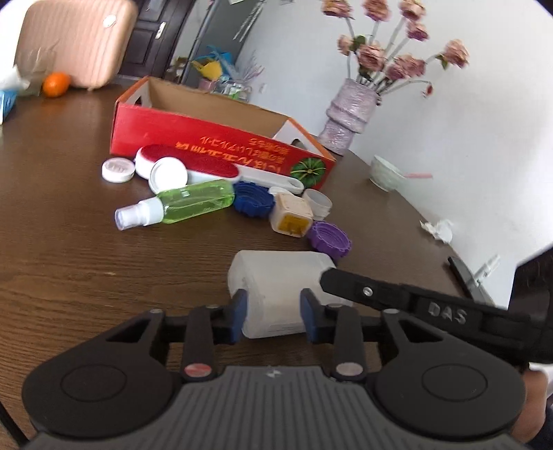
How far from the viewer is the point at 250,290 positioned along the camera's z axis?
0.158 metres

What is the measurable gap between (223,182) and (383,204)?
43.8 centimetres

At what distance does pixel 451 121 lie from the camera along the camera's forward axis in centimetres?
60.5

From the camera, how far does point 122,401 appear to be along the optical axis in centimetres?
4.1

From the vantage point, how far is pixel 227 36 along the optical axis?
7.648 ft

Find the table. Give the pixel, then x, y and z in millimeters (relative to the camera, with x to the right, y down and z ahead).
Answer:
(69,242), at (-165, 9, 159)

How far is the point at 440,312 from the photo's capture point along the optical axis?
103mm

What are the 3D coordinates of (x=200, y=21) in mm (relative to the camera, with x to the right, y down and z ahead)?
(-1263, -3560, 3154)

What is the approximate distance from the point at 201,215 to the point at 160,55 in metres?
4.754

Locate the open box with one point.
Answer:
(213, 145)

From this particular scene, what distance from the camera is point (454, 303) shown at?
100mm

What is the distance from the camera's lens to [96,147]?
27.0cm

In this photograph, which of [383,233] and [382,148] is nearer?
[383,233]

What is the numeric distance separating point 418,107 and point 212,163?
77.8 centimetres

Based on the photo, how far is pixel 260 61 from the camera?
1.962 meters

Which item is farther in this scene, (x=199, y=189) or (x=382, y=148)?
(x=382, y=148)

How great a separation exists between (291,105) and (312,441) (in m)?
1.647

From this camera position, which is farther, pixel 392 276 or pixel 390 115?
pixel 390 115

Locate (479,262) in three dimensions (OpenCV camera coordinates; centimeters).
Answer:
(55.2, 8.3, 53.0)
